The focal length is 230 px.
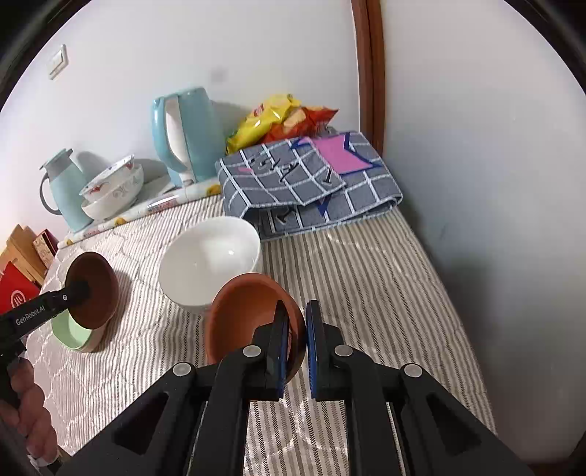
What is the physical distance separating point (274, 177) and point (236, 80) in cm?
30.6

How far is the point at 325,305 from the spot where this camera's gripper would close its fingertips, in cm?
11.6

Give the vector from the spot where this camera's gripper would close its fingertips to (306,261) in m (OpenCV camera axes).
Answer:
(0.009, -0.022, 0.151)

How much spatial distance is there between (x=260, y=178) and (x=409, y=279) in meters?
0.254

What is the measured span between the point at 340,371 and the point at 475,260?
0.360m

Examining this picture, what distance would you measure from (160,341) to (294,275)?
188mm

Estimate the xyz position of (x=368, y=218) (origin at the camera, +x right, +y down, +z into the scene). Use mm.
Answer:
(104, -45, 318)

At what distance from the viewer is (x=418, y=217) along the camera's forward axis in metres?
0.460

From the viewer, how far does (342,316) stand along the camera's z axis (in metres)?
0.228

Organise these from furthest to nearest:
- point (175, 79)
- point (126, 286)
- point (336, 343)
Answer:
point (175, 79)
point (126, 286)
point (336, 343)

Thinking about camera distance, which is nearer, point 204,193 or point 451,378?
point 451,378

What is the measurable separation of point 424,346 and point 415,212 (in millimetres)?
363

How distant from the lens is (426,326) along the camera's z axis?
0.205 meters

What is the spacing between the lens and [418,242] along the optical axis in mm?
283

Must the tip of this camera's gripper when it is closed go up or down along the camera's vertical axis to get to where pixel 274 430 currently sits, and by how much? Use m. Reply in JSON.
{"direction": "down", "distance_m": 0.129}

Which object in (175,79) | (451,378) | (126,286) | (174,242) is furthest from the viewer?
(175,79)

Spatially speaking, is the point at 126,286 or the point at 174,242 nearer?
the point at 174,242

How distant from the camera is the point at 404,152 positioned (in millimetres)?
442

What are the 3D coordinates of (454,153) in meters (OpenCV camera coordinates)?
(0.261, -0.160, 0.284)

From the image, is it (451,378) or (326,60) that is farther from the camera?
(326,60)

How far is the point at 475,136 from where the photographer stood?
0.728ft

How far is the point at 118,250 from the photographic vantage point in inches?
13.41

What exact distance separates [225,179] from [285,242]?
132 mm

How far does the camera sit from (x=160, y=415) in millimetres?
47

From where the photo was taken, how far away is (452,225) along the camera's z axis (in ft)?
1.121

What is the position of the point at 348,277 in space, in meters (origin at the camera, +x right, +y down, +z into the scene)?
(0.059, 0.032, 0.259)

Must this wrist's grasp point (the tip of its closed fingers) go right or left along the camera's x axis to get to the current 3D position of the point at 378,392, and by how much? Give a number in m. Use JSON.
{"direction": "right", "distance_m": 0.024}
